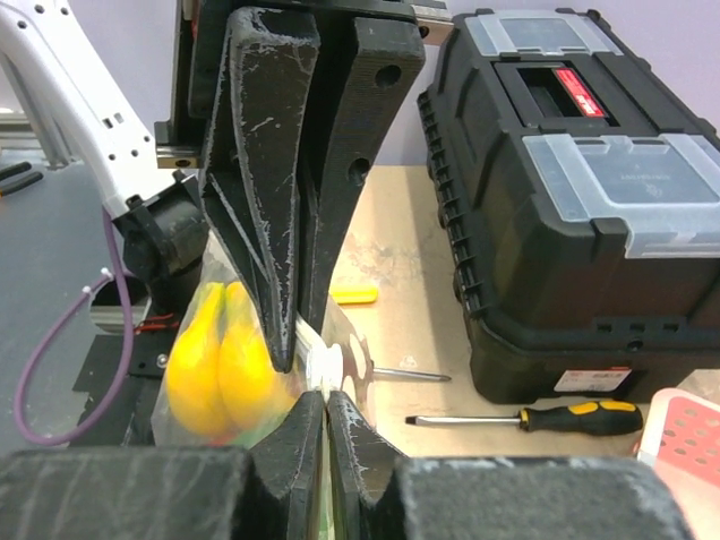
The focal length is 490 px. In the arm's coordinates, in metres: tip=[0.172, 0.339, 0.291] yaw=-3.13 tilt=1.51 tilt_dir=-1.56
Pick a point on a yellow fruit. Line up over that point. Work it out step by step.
Yellow fruit: pixel (198, 410)
Spot straight below the gripper: below the image
Error right in the image ≈ -0.076 m
Error up in the image ≈ 0.073 m
Image right, in the arm's axes = (cos(yaw), sin(yaw)) = (cos(-3.13), sin(-3.13)) = (-1.000, -0.012)
Image up, in the arm's axes = (-sin(yaw), cos(yaw)) = (0.012, -1.000)
Move = error right × image right + error up × image up = -0.076 × (-1.000, -0.012) + 0.073 × (0.012, -1.000) = (0.077, -0.072) m
Goal = tip + move = (0.172, 0.339) + (0.077, -0.072) = (0.249, 0.267) m
Length of the move = √(0.077² + (-0.072)²) = 0.105 m
Lined up to begin with (within 0.02 m)? 0.105 ≥ 0.02, so no
